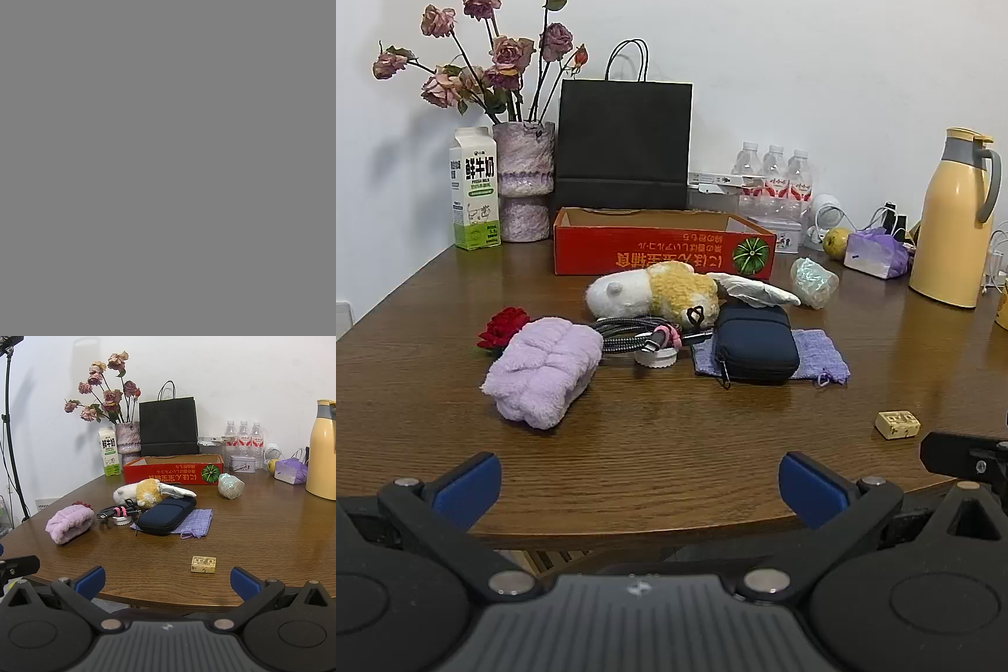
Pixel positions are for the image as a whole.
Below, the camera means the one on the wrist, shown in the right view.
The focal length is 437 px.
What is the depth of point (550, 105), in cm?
80.2
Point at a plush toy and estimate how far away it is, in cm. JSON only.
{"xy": [660, 294], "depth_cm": 42.4}
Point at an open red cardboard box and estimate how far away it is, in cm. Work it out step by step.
Pixel: (662, 244)
Edge pixels: (552, 241), (775, 245)
Apparent span = √((775 − 552)² + (245 − 241)²) = 223 px
Actual span ≈ 32.1 cm
Distance = focal length × actual span / apparent span = 437 × 32.1 / 223 = 62.9 cm
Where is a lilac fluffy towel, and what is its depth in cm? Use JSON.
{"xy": [542, 370], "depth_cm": 27.1}
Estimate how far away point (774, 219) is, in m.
0.840
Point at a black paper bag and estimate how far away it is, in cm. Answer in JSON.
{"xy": [623, 145], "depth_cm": 75.4}
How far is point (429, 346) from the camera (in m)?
0.385
